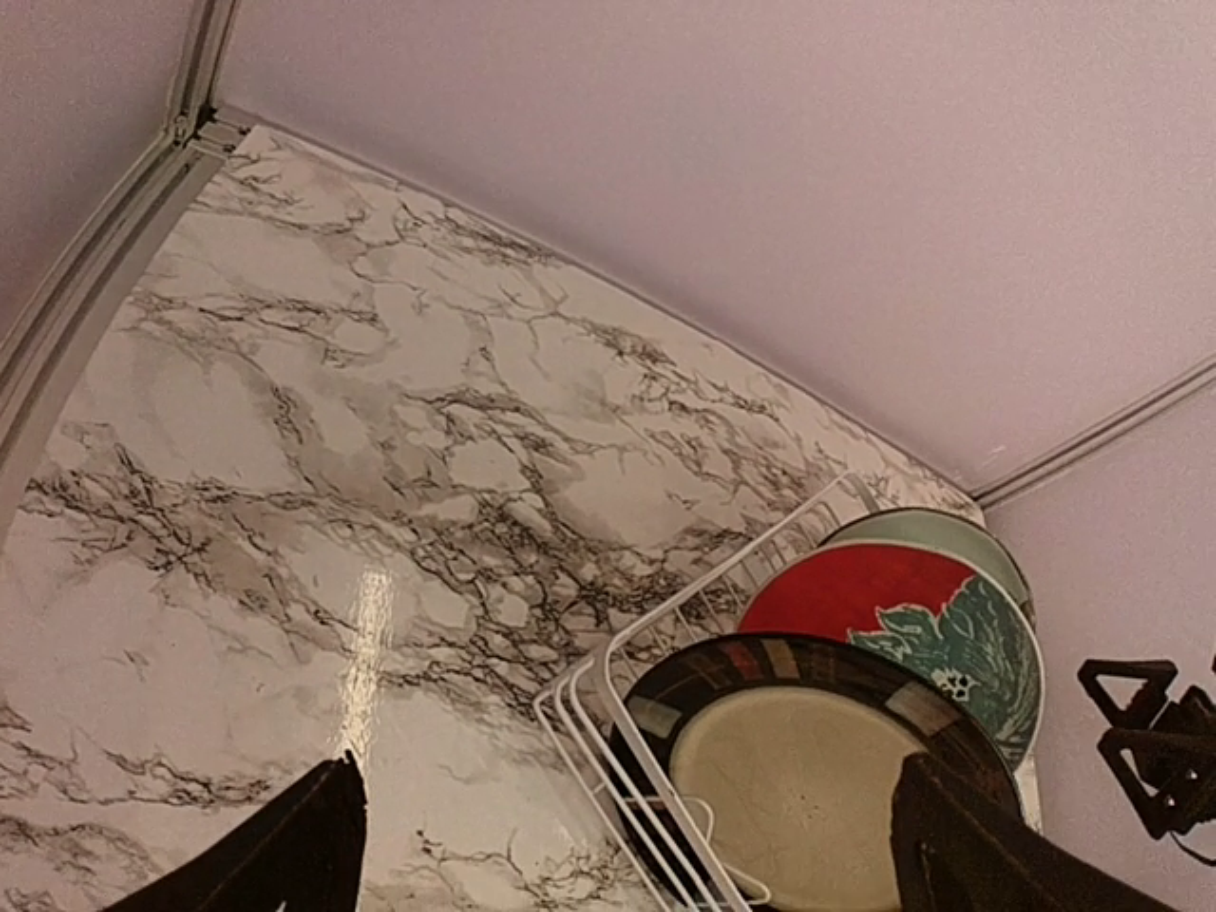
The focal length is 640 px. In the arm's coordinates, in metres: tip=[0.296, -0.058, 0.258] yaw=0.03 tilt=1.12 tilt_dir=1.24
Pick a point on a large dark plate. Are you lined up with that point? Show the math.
Large dark plate: at (707, 673)
Where the gripper would land if lowered vertically: (331, 805)
Error right in the image: about 0.140 m
Error up in the image: about 0.070 m
Image right, in the arm's axes = (cos(yaw), sin(yaw)) = (cos(0.03), sin(0.03)) = (1.000, 0.030)
Image up, in the arm's axes = (-sin(yaw), cos(yaw)) = (-0.030, 1.000)
Move = error right * image right + error up * image up = 0.140 * (1.000, 0.030) + 0.070 * (-0.030, 1.000) = (0.138, 0.074) m
Target = tip + move = (0.296, -0.058) + (0.138, 0.074) = (0.434, 0.016) m
Length of the move = sqrt(0.138^2 + 0.074^2) = 0.157 m
Lined up (within 0.02 m)? 0.157 >= 0.02, so no
